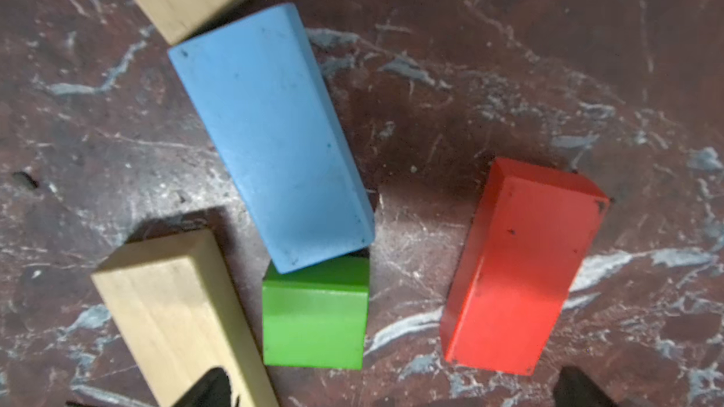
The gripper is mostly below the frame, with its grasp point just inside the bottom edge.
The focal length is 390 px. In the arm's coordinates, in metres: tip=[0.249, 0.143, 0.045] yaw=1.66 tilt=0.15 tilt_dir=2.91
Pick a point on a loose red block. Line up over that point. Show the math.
Loose red block: pixel (518, 267)
Spot straight below the gripper: (389, 287)
Offset right in the image ~ 0.037 m
Offset up in the image ~ 0.017 m
Image right, in the arm's axes = (cos(yaw), sin(yaw)) = (cos(1.66), sin(1.66)) = (-0.089, 0.996)
Image up, in the arm's axes = (-sin(yaw), cos(yaw)) = (-0.996, -0.089)
Move = offset right * image right + offset up * image up = 0.037 * (-0.089, 0.996) + 0.017 * (-0.996, -0.089) = (-0.020, 0.035) m
New position = tip + move = (0.249, 0.143) + (-0.020, 0.035) = (0.229, 0.178) m
Length of the move = sqrt((-0.020)**2 + 0.035**2) = 0.040 m
Lined up already (within 0.02 m)? 0.040 >= 0.02, so no
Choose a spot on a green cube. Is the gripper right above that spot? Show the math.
Green cube: pixel (313, 317)
Spot straight below the gripper: (389, 287)
Offset right in the image ~ -0.023 m
Offset up in the image ~ 0.002 m
Image right, in the arm's axes = (cos(yaw), sin(yaw)) = (cos(1.66), sin(1.66)) = (-0.089, 0.996)
Image up, in the arm's axes = (-sin(yaw), cos(yaw)) = (-0.996, -0.089)
Move = offset right * image right + offset up * image up = -0.023 * (-0.089, 0.996) + 0.002 * (-0.996, -0.089) = (0.000, -0.023) m
New position = tip + move = (0.249, 0.143) + (0.000, -0.023) = (0.249, 0.120) m
Length of the move = sqrt(0.000**2 + (-0.023)**2) = 0.023 m
Lined up (within 0.02 m)? 0.023 >= 0.02, so no
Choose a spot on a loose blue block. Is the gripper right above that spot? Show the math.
Loose blue block: pixel (271, 140)
Spot straight below the gripper: (389, 287)
Offset right in the image ~ -0.029 m
Offset up in the image ~ 0.053 m
Image right, in the arm's axes = (cos(yaw), sin(yaw)) = (cos(1.66), sin(1.66)) = (-0.089, 0.996)
Image up, in the arm's axes = (-sin(yaw), cos(yaw)) = (-0.996, -0.089)
Move = offset right * image right + offset up * image up = -0.029 * (-0.089, 0.996) + 0.053 * (-0.996, -0.089) = (-0.050, -0.034) m
New position = tip + move = (0.249, 0.143) + (-0.050, -0.034) = (0.199, 0.109) m
Length of the move = sqrt((-0.050)**2 + (-0.034)**2) = 0.060 m
Lined up (within 0.02 m)? 0.060 >= 0.02, so no
